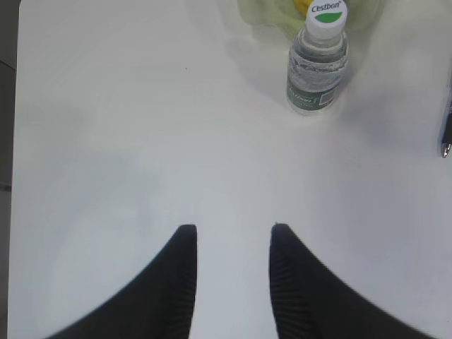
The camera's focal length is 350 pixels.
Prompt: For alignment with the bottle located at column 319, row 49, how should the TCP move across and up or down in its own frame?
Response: right 8.0 cm, then up 5.2 cm

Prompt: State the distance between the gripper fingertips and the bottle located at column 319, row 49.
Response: 24.4 cm

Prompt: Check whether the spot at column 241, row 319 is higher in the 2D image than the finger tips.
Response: no

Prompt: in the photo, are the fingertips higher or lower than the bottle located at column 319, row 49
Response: lower

